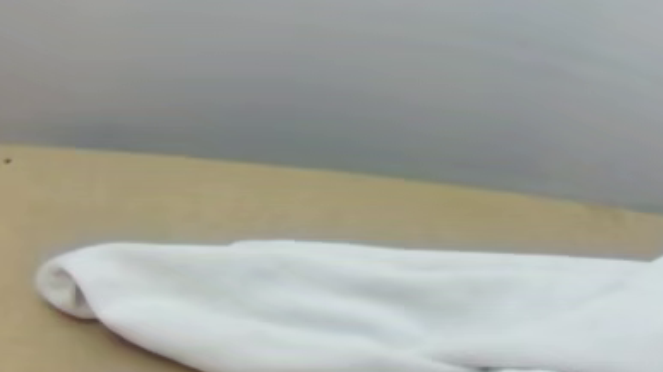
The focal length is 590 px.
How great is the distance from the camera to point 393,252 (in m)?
0.42

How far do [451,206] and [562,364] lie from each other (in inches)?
8.09

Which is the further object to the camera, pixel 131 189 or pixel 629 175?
pixel 629 175

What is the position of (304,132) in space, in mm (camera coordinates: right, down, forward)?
(-30, -58, 647)

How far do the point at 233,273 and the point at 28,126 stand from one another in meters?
0.40

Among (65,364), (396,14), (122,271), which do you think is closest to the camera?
(65,364)

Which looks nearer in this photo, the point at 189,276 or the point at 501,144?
the point at 189,276

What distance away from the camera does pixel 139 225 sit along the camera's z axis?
16.72 inches

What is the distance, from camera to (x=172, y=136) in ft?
2.09

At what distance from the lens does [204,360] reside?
311 millimetres

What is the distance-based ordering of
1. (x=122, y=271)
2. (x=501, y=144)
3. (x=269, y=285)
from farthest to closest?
(x=501, y=144)
(x=269, y=285)
(x=122, y=271)

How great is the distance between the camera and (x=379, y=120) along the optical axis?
0.65 meters

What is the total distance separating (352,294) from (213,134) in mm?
326

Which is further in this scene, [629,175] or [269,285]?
[629,175]

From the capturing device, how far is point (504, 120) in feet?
2.15

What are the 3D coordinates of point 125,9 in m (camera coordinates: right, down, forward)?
(-0.206, -0.183, 0.558)

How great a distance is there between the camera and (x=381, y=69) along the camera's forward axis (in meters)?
0.61

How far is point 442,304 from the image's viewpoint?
1.241ft

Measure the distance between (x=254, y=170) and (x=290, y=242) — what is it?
0.12 metres

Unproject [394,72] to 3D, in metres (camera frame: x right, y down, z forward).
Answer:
(0.067, -0.120, 0.617)

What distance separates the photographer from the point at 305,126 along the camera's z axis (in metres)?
0.64

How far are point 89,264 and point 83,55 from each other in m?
0.33

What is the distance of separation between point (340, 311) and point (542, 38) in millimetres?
411
